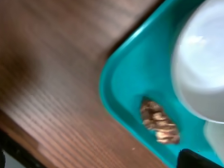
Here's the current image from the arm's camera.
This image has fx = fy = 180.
does the gripper's pointing line pass within 5 cm of the white bowl at (x=216, y=58)
(yes/no)
Answer:
No
fingertips to the white bowl at (x=216, y=58), forward component along the gripper's axis only?
Answer:
11.2 cm
